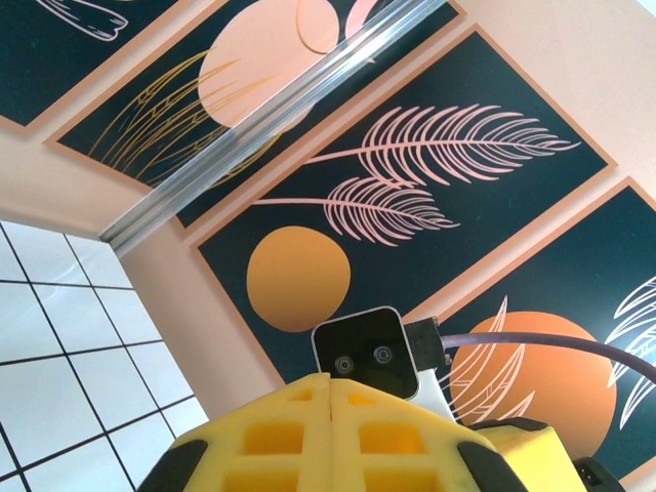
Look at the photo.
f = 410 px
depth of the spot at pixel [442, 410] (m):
0.18
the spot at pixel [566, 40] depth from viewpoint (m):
0.65
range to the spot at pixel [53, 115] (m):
0.47
